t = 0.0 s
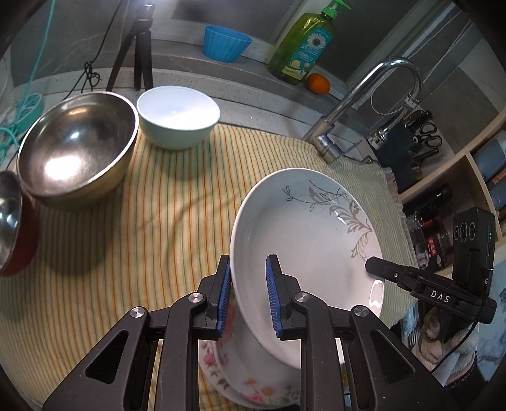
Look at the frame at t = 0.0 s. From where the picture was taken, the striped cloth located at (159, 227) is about 189 millimetres away.
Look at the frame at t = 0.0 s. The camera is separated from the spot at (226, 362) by 136 millimetres.
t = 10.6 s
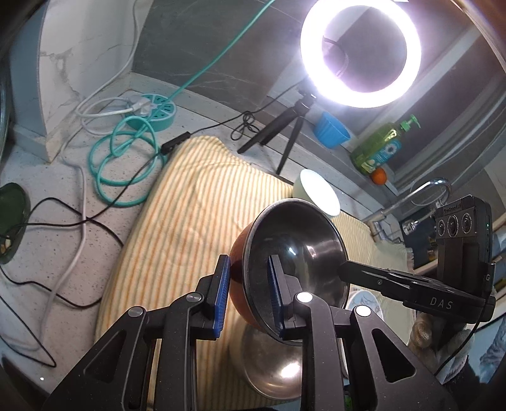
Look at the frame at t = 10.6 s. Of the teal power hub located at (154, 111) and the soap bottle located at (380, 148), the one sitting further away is the soap bottle.
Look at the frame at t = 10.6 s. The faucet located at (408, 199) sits 415 millimetres from the camera.
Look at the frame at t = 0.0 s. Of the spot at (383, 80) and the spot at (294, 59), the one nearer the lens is the spot at (294, 59).
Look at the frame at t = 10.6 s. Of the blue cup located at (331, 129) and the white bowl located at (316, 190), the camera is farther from the blue cup.
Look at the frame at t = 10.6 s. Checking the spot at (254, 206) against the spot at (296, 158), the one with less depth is the spot at (254, 206).
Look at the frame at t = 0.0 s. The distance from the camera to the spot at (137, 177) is 201 millimetres.
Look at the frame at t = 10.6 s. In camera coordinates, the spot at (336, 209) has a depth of 356 millimetres.
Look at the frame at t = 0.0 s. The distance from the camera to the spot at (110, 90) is 228 millimetres.
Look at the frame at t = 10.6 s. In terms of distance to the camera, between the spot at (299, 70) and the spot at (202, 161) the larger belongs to the spot at (299, 70).
